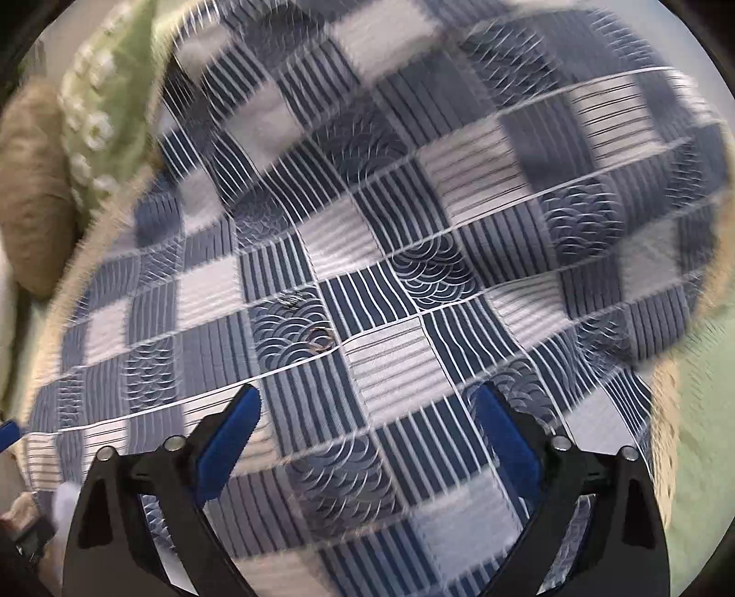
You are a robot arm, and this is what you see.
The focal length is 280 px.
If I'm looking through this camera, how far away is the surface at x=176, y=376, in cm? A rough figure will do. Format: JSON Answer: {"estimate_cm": 21}
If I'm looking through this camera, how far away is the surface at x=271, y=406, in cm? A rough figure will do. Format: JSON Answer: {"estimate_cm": 21}
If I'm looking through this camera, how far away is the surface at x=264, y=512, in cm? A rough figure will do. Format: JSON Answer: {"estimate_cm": 16}
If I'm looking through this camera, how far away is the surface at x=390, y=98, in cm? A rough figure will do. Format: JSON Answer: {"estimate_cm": 18}
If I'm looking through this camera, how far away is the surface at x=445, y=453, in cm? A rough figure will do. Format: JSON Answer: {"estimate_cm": 19}
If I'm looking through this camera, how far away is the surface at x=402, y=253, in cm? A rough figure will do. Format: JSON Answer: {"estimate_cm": 27}
